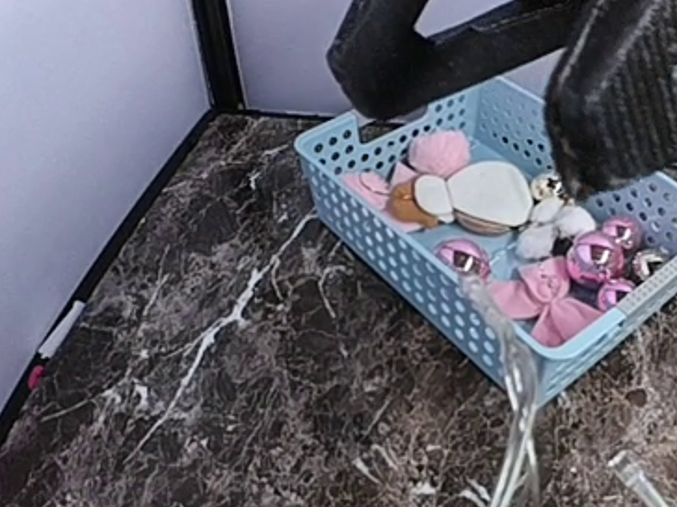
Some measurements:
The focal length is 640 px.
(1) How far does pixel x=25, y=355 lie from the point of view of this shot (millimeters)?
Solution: 512 mm
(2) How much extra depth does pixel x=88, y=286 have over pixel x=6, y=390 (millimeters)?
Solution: 78 mm
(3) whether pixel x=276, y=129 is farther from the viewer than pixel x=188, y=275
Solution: yes
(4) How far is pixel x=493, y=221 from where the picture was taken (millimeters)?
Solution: 529 mm
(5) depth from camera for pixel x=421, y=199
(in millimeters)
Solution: 547 mm
